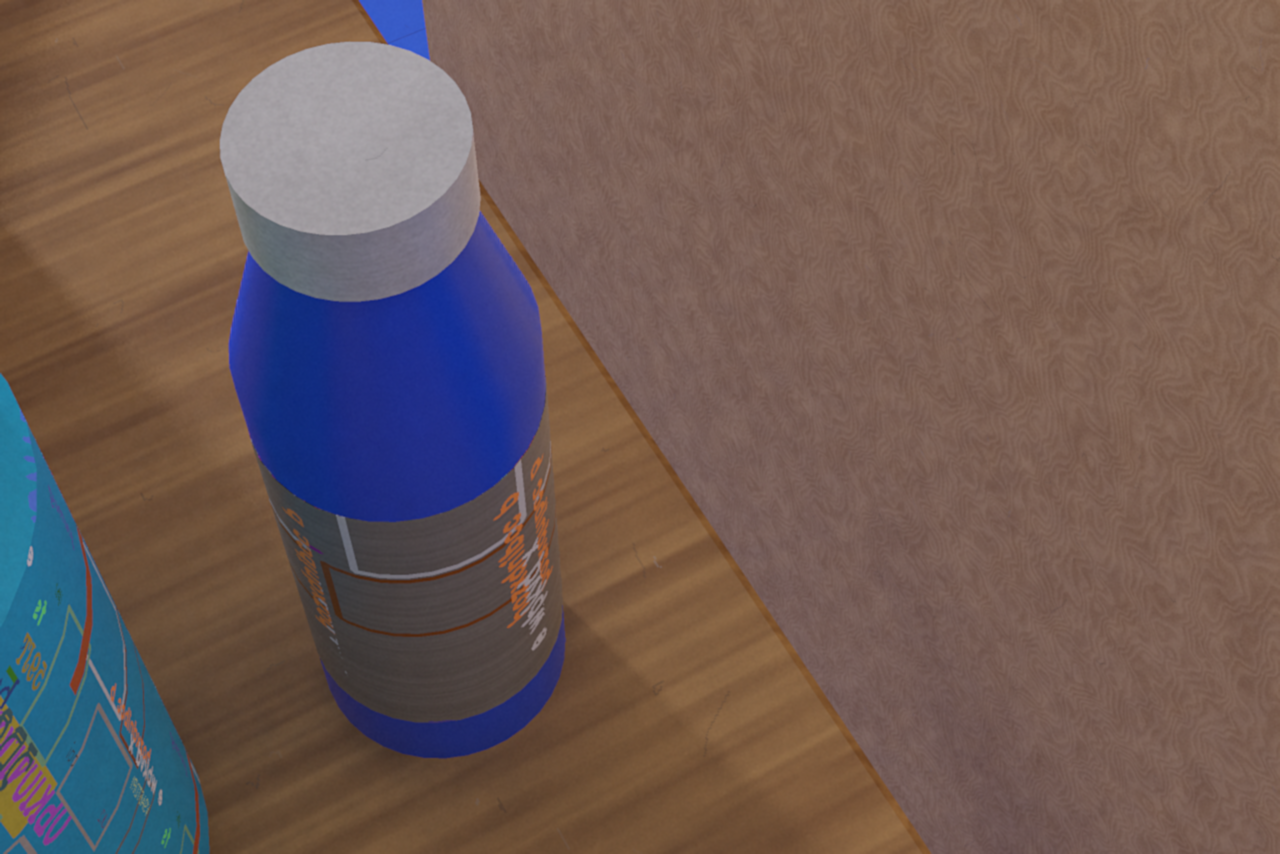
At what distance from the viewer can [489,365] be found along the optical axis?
0.856 ft

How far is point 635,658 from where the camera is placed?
353 millimetres

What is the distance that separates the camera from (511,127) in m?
1.25

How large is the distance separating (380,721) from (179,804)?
0.04 metres

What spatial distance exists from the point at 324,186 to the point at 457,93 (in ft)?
0.07

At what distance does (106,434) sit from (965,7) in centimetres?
40.0

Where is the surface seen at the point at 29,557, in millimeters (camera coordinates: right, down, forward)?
(-71, 15, 233)

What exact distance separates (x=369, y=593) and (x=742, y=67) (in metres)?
0.62

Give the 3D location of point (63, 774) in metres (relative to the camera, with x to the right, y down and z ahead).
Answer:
(-0.073, 0.044, 0.256)

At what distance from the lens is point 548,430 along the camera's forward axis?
293mm

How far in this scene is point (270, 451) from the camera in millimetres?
270

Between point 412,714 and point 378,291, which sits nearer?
point 378,291

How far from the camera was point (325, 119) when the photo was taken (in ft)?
0.79

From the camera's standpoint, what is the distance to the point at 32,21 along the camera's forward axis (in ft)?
1.43

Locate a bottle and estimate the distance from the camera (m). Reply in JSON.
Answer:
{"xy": [395, 398], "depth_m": 0.255}

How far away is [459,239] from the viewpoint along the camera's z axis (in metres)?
0.24

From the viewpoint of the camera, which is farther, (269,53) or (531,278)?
(269,53)

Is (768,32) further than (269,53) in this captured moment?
Yes
